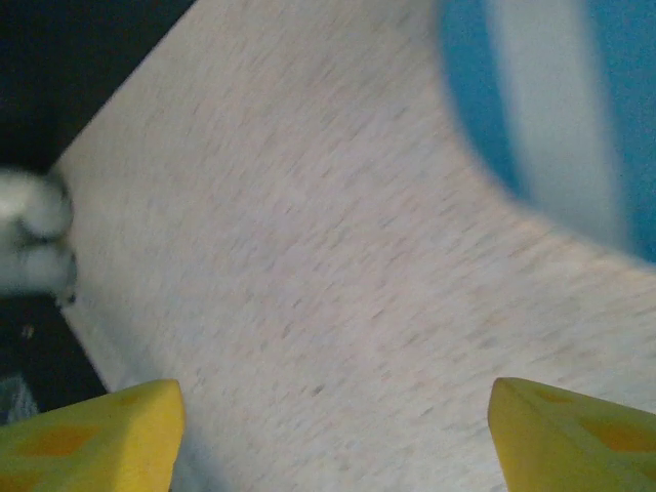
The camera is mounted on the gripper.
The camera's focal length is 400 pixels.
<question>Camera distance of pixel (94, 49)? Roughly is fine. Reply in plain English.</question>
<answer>I'd estimate 31 cm.</answer>
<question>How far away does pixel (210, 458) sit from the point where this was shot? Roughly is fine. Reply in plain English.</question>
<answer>Its depth is about 29 cm.</answer>
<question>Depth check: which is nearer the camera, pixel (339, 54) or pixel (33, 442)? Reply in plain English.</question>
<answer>Pixel (33, 442) is in front.</answer>
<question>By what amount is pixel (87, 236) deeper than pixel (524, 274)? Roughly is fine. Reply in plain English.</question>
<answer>Approximately 22 cm.</answer>
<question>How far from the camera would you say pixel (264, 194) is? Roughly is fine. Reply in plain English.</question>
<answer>Looks like 25 cm.</answer>
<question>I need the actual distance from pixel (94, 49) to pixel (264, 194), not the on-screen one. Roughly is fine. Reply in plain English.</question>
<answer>I get 19 cm.</answer>
